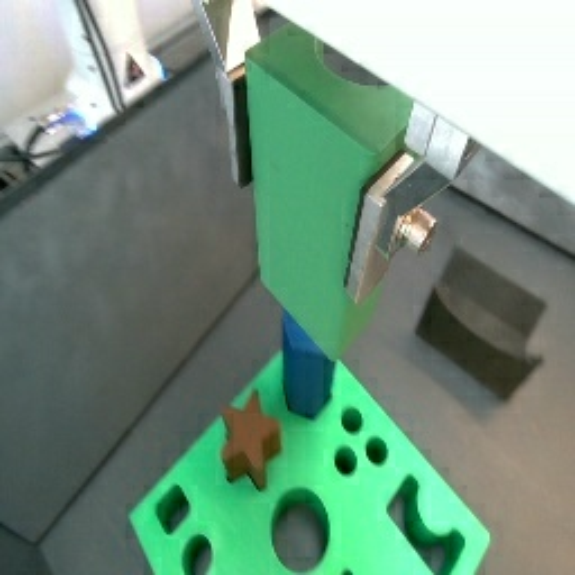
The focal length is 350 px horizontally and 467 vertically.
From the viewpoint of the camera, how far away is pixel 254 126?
14.8cm

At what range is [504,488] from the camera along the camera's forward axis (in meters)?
0.367

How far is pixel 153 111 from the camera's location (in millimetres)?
418

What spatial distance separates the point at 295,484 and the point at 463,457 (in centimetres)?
19.6

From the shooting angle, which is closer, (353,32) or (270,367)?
(353,32)

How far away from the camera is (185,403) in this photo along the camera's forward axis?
0.420 meters

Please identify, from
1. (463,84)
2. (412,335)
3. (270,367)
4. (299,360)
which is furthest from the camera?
(412,335)

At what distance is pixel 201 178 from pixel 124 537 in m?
0.318

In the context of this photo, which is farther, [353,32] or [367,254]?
[367,254]

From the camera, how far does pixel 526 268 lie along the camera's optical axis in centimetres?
50.1

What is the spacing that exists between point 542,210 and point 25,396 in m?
0.680

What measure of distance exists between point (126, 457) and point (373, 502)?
268 millimetres

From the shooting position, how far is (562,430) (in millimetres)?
394

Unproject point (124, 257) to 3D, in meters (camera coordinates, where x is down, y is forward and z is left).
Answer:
(-0.028, 0.399, 0.178)

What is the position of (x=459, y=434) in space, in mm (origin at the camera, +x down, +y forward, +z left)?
(123, 395, -202)

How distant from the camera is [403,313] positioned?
47.1 centimetres

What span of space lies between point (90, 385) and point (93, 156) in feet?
0.615

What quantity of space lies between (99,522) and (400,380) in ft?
1.161

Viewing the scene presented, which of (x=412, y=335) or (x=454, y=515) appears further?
(x=412, y=335)

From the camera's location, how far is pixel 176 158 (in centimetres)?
43.3

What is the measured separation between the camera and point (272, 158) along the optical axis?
150 millimetres

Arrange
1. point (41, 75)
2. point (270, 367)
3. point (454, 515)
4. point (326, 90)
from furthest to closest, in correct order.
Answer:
point (41, 75), point (270, 367), point (454, 515), point (326, 90)

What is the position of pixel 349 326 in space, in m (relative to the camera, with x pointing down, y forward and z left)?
(0.014, 0.182, -0.035)
